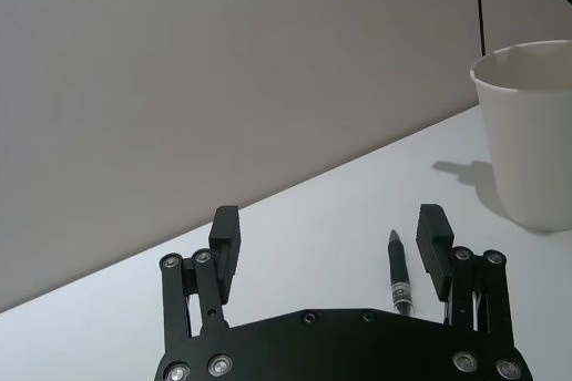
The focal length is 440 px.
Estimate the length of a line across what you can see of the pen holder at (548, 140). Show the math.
True size ≈ 13.4 cm
Edge pixels: (514, 222), (554, 40)
Apparent size = √((554 - 514)² + (222 - 40)²) = 186 px
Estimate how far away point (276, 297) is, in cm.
30.8
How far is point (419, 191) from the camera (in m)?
0.379
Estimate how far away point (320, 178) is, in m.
0.437
